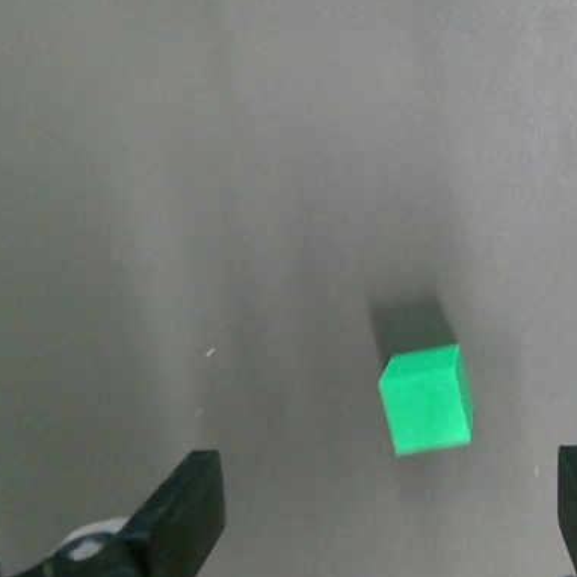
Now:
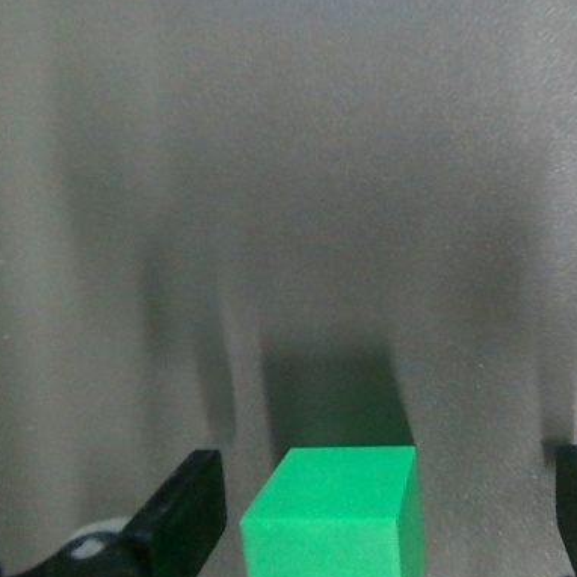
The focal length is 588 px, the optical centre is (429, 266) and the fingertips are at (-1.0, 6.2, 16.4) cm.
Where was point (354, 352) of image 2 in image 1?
[418, 297]
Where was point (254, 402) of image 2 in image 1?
[366, 330]
